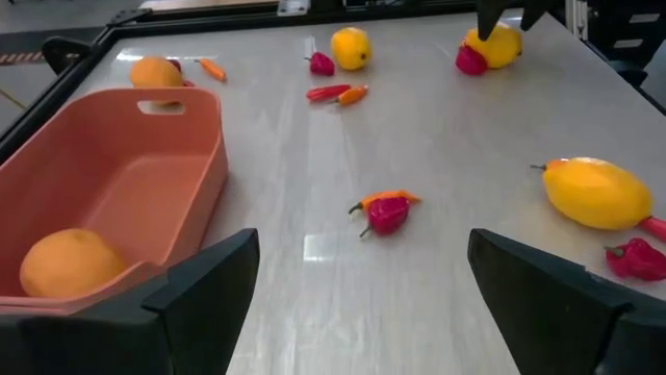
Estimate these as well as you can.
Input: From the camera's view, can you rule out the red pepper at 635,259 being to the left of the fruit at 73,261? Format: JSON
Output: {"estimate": "yes"}
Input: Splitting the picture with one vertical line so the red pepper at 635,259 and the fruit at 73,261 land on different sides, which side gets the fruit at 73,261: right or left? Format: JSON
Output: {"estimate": "left"}
